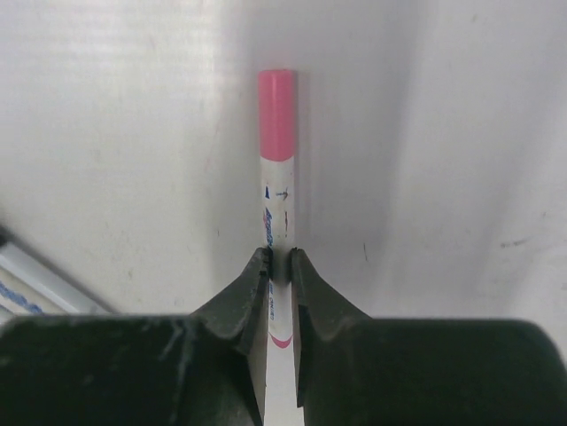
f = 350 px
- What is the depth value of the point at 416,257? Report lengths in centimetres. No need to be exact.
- 16 cm
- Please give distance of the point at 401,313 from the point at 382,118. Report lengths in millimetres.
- 97 mm
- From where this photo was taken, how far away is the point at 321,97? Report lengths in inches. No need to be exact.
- 5 in
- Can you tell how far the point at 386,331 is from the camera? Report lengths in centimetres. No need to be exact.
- 3 cm
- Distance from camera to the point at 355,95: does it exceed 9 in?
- No
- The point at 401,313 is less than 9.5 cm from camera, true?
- No
